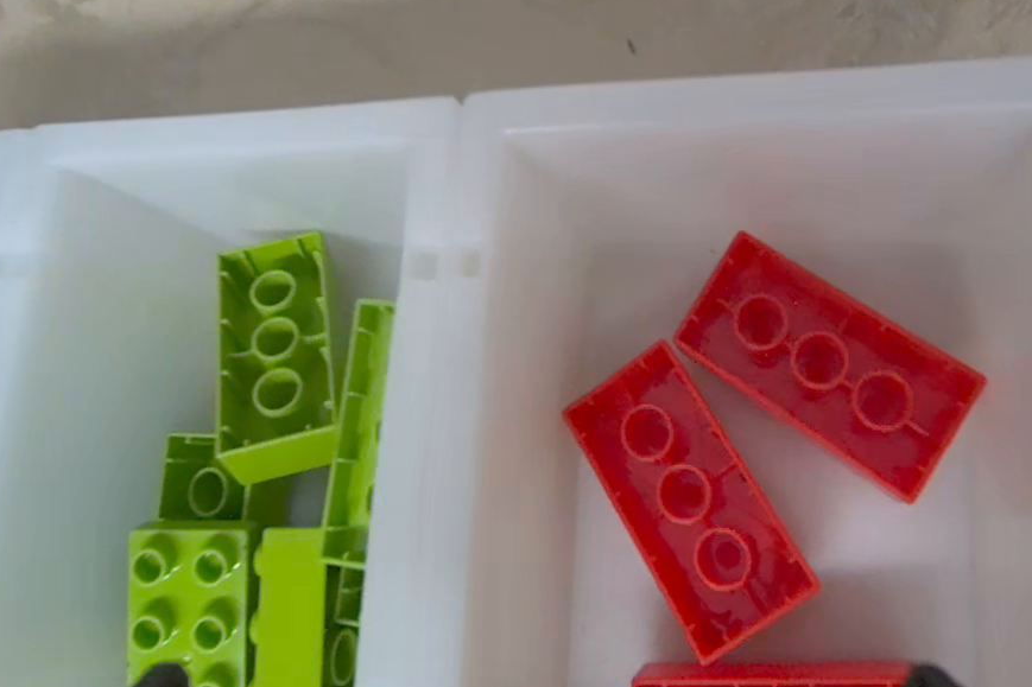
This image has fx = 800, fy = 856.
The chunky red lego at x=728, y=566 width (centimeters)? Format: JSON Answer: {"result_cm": 3.1}
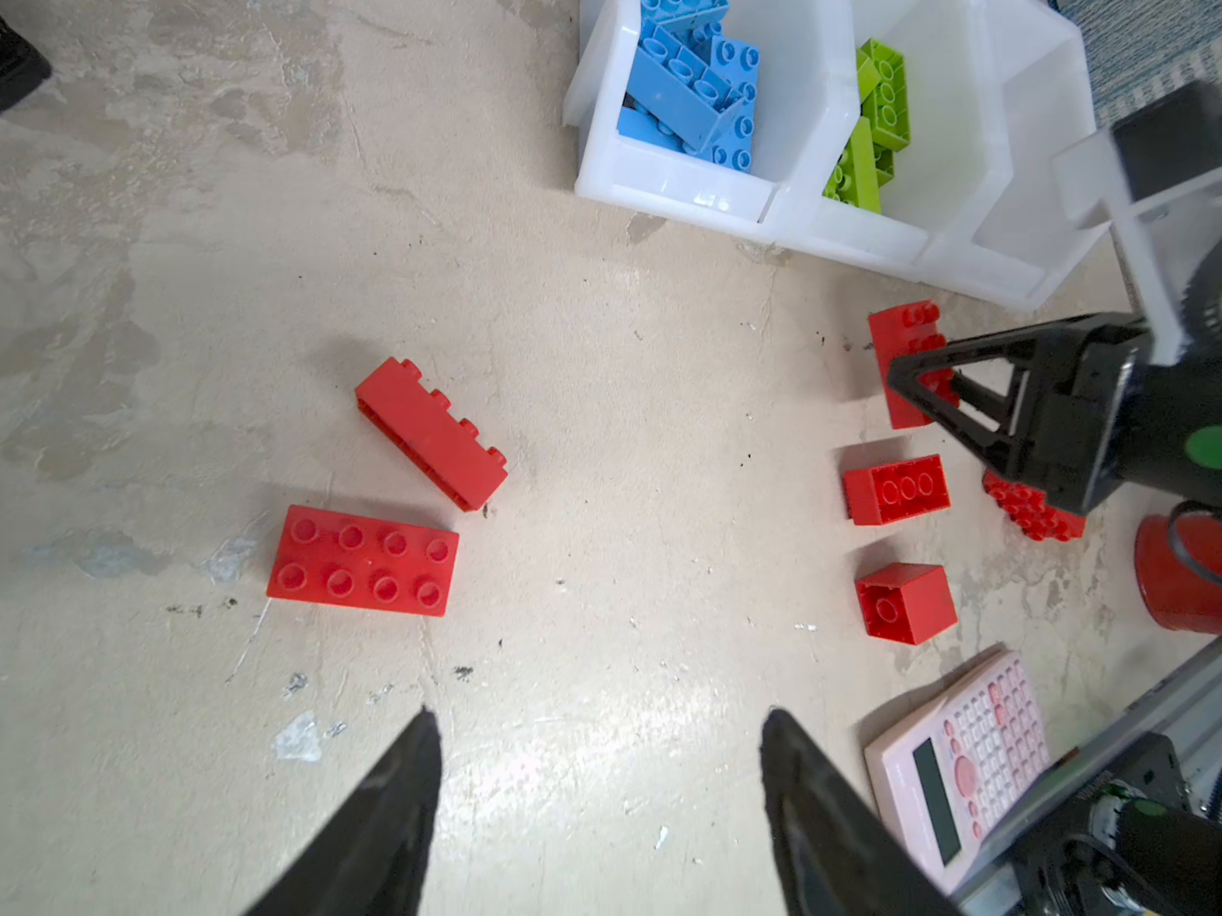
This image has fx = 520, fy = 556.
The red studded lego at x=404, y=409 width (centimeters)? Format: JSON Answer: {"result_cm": 2.2}
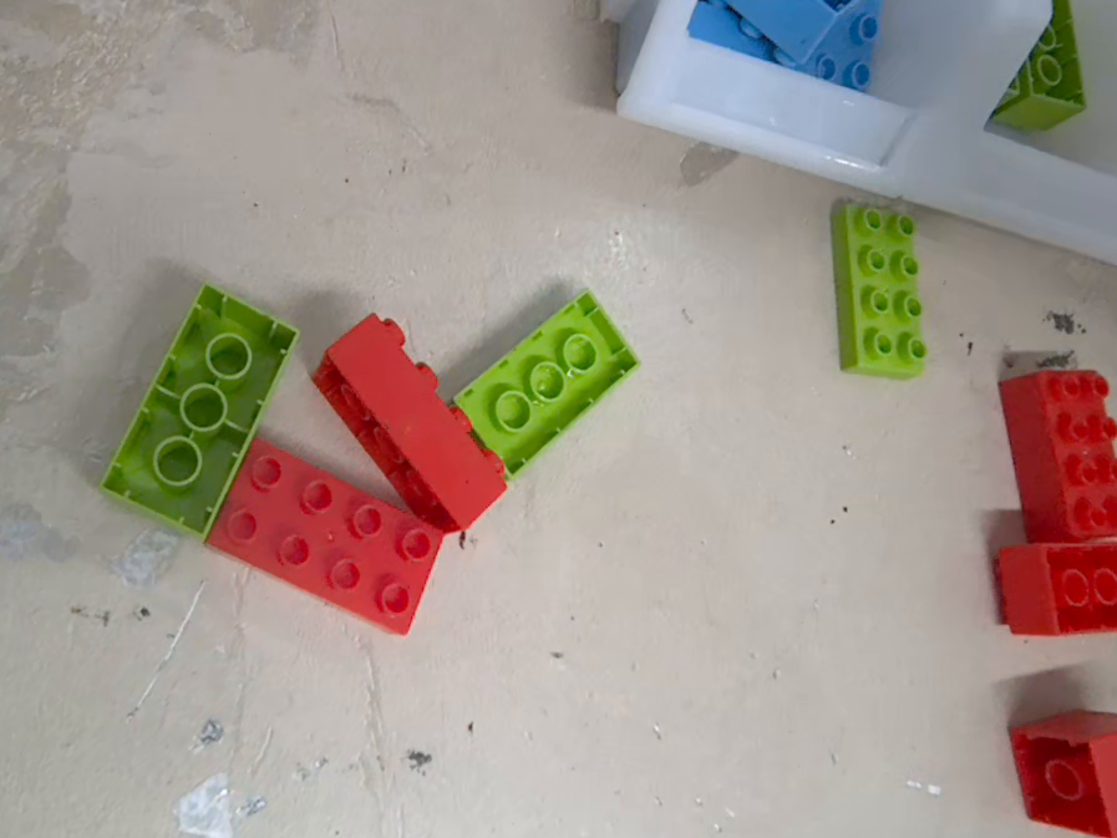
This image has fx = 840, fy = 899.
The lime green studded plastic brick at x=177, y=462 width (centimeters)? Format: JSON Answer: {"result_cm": 3.1}
